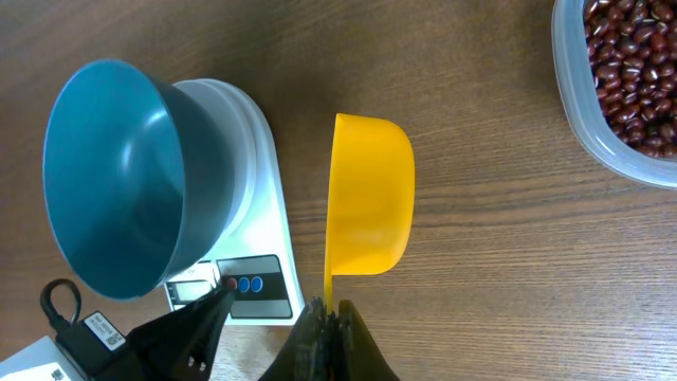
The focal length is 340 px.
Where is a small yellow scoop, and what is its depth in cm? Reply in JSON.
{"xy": [370, 212], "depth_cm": 10.1}
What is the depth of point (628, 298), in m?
0.198
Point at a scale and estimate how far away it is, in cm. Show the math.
Position in the image: (250, 255)
Endpoints: (234, 87), (234, 324)
Span in pixels = 324 - 87 = 237 px
Actual span ≈ 21.0 cm
Distance = focal length · actual span / span in pixels = 340 · 21.0 / 237 = 30.1 cm
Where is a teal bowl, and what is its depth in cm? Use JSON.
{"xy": [138, 168], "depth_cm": 31.4}
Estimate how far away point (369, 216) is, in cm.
10.1
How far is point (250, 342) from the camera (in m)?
0.323
